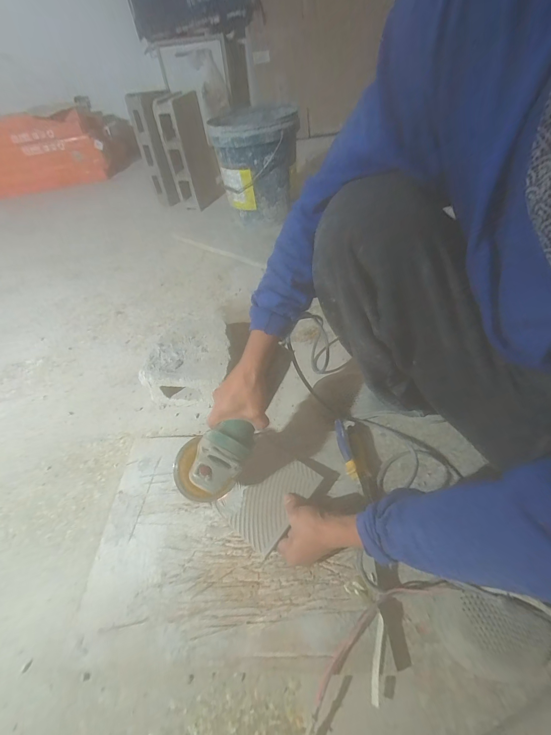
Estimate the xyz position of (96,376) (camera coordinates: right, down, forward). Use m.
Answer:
(-0.459, 0.023, 0.786)

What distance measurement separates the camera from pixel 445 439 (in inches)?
22.85

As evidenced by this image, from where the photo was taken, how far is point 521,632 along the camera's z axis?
0.36 metres

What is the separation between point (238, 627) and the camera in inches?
16.17

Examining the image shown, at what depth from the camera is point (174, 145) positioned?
129.0 centimetres

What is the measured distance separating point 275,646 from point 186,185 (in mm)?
1597

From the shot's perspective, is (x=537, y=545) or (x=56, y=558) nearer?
(x=537, y=545)

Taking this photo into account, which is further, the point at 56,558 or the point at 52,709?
the point at 56,558

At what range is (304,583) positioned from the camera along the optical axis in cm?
43.9

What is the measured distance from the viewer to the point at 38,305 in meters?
1.02

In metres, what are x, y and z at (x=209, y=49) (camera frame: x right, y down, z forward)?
(-0.416, -1.996, 1.930)

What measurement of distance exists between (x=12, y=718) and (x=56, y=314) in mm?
930

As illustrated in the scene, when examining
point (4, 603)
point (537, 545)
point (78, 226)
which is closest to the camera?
point (537, 545)

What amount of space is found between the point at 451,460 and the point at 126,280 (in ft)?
3.58

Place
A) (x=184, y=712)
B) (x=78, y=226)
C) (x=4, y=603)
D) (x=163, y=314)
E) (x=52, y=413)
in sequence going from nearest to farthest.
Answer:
(x=184, y=712)
(x=4, y=603)
(x=52, y=413)
(x=163, y=314)
(x=78, y=226)

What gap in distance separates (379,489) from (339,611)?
0.18m

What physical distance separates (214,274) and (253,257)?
0.15m

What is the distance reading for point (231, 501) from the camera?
51.0cm

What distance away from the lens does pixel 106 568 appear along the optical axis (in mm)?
468

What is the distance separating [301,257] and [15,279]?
1.29m

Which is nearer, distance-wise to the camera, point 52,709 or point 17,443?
point 52,709

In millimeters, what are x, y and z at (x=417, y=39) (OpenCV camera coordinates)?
(89, -207, 194)

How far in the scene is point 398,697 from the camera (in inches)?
14.59
